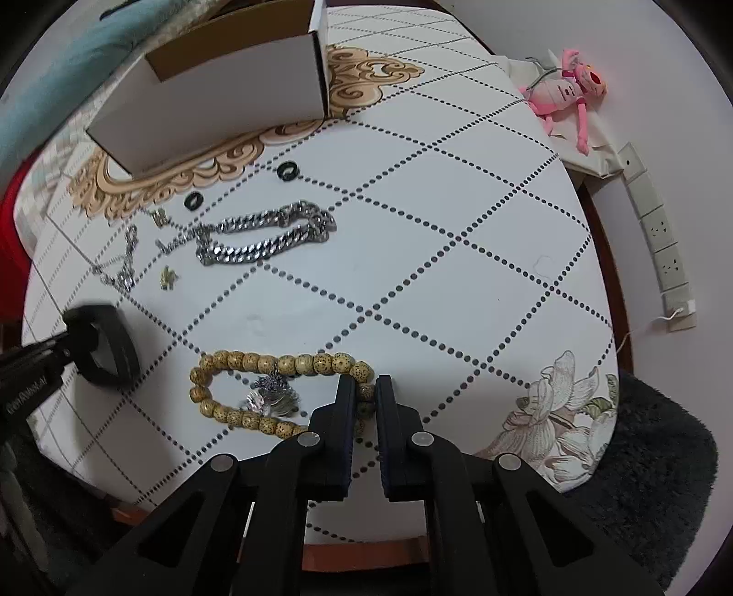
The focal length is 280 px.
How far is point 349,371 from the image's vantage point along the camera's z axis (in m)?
0.125

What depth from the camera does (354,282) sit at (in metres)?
0.137

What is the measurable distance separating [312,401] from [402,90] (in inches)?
8.74

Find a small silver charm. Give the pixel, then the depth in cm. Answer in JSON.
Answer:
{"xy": [273, 397], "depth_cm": 12.5}

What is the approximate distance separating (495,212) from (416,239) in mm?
54

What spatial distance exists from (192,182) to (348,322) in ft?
0.474

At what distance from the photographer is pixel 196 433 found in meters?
0.121

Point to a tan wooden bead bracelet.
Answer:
(257, 362)

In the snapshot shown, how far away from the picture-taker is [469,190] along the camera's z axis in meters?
0.148

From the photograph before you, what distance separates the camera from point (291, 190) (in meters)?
0.148

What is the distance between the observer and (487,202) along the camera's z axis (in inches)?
5.77

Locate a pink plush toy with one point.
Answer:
(571, 92)

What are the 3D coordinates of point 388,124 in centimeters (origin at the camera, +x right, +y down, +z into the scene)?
(1.6, -12.4, 15.8)

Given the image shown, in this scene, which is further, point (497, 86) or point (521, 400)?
point (497, 86)

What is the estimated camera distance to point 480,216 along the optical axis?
14.4 cm

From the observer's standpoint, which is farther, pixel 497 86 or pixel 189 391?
pixel 497 86

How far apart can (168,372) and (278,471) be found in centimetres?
10.8

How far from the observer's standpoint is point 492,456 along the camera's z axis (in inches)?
4.68

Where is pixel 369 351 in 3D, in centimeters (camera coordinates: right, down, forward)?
(0.2, 1.8, 13.0)
